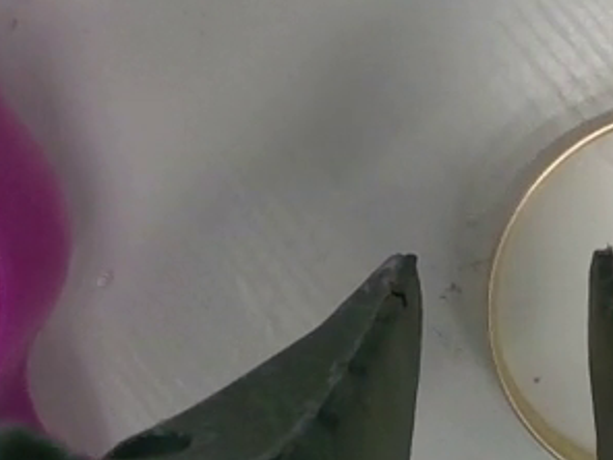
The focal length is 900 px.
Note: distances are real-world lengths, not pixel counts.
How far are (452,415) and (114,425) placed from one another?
7.4cm

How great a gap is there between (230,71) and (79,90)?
0.03m

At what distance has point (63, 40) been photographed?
20.3 cm

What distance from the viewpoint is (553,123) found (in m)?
0.19

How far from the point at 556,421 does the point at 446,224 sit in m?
0.05

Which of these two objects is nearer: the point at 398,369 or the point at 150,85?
the point at 398,369

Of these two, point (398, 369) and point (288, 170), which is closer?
point (398, 369)

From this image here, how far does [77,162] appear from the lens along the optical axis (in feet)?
0.68

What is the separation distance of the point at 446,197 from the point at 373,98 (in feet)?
0.09

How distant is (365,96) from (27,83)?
0.07 metres

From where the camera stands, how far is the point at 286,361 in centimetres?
10.2

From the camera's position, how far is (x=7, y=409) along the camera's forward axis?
21.1 cm

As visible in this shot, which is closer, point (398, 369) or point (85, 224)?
point (398, 369)

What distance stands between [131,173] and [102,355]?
4.1 centimetres

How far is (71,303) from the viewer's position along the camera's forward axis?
0.695 feet

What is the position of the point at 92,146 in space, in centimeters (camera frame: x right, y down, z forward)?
(-4.4, -1.8, 20.5)

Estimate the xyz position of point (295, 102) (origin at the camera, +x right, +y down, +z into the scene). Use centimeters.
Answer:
(-0.2, -2.7, 19.6)

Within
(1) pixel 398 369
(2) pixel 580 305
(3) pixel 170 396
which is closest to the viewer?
(1) pixel 398 369

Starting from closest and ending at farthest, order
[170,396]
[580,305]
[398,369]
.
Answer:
[398,369]
[580,305]
[170,396]

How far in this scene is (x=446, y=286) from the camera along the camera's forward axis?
19.6 centimetres

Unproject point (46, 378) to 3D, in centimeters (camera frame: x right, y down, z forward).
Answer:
(-5.5, 3.2, 21.5)

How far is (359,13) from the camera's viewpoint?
190mm

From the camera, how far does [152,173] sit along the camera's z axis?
204mm
